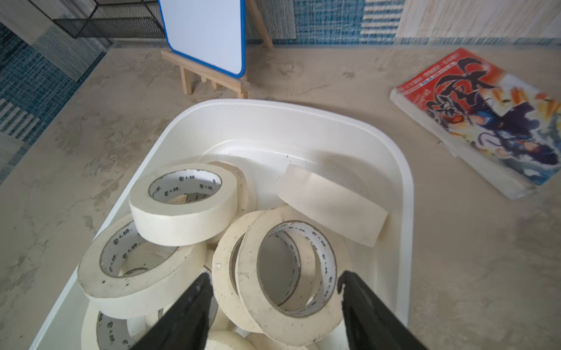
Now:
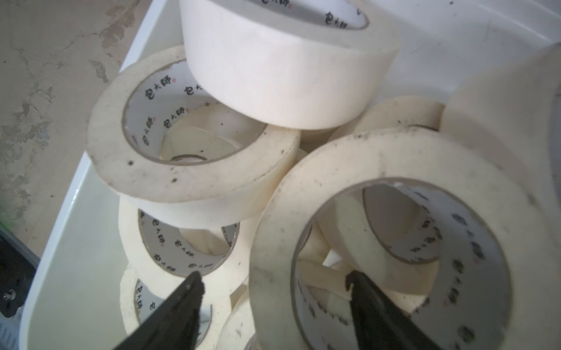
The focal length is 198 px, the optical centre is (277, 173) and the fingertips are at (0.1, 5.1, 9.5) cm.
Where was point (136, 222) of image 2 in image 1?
[94, 327]
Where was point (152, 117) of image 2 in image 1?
[116, 254]
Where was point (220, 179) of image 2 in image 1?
[152, 278]
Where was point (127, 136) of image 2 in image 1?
[102, 268]
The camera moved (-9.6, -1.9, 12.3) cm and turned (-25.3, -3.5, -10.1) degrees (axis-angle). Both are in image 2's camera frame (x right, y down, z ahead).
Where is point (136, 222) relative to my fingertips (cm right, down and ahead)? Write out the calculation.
Match in image 1: (94, 327)
Lens distortion: small, but non-square pixels can throw off triangulation
Depth ≈ 14.9 cm
Right of the camera ≈ -10.7 cm
Down from the camera ≈ 3.5 cm
Offset = (right, down, depth) - fingertips = (-10.7, 3.5, 14.9) - (0.1, 5.1, 9.5) = (-10.8, -1.6, 5.4) cm
Between the fingers? no
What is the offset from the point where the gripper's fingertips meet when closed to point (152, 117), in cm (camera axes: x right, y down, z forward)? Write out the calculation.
Match in image 1: (116, 254)
Lens distortion: small, but non-square pixels can throw off triangulation
Depth ≈ 13.0 cm
Right of the camera ≈ -8.2 cm
Down from the camera ≈ -3.4 cm
Offset = (right, down, depth) - fingertips = (-8.2, -3.4, 13.0) - (0.1, 5.1, 9.5) = (-8.3, -8.5, 3.5) cm
Between the fingers? no
